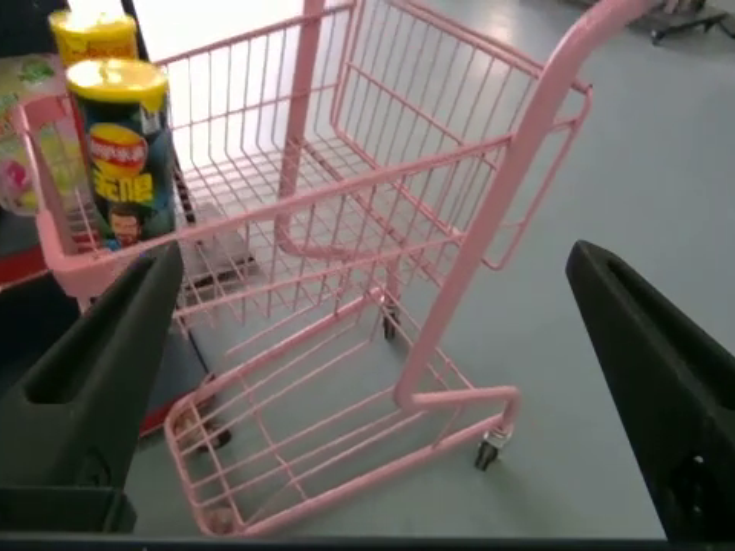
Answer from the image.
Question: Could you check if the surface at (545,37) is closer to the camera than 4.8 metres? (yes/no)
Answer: Yes.

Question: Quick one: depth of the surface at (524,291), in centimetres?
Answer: 131.2 centimetres.

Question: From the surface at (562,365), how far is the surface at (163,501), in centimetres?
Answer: 88.0 centimetres.

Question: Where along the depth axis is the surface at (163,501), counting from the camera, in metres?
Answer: 0.885 metres.

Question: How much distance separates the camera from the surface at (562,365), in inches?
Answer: 45.5 inches.

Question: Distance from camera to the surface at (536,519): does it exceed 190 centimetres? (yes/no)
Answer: No.

